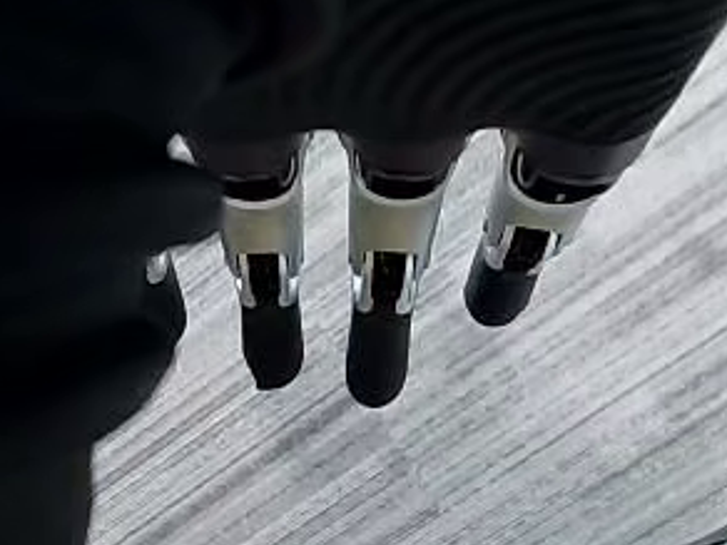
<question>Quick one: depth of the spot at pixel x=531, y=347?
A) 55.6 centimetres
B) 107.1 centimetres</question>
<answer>A</answer>
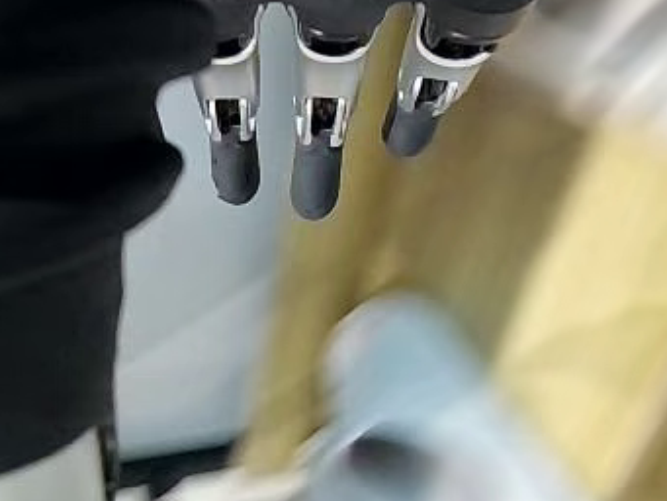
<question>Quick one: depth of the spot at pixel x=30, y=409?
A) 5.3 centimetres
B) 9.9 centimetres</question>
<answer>A</answer>
